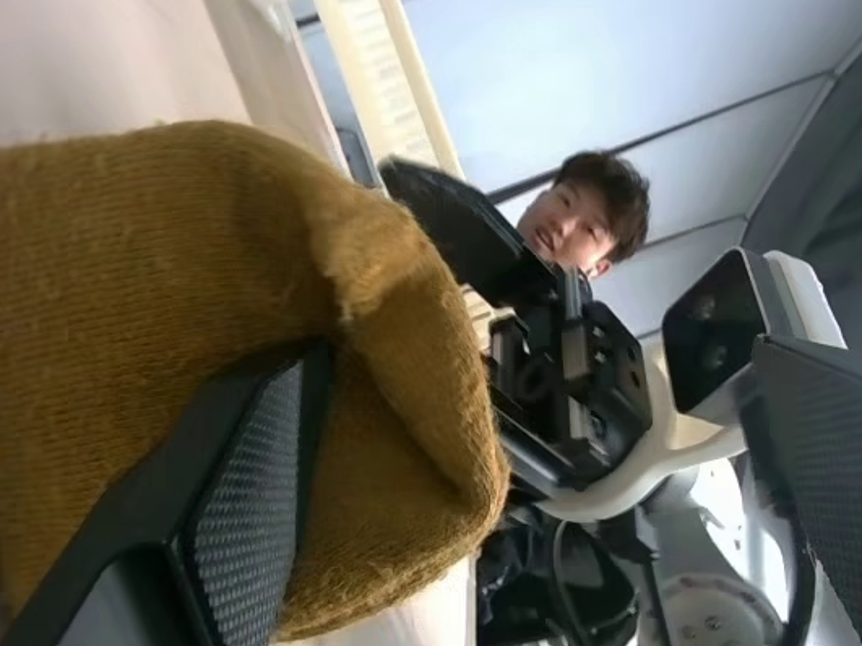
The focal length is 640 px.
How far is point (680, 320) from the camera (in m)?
0.198
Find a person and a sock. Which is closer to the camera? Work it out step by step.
Person: pixel (583, 219), depth ≈ 94.2 cm
Sock: pixel (159, 260), depth ≈ 9.1 cm
Comparison: 9.1 < 94.2
Closer: sock
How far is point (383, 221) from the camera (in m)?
0.095
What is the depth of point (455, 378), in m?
0.099
